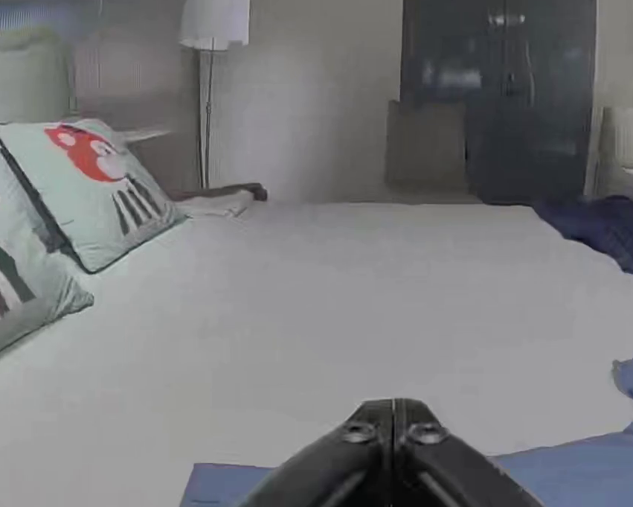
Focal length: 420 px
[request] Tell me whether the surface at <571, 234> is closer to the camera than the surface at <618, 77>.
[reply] Yes.
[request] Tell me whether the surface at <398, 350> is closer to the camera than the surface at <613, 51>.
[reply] Yes.
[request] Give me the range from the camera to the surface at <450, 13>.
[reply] About 7.9 feet.
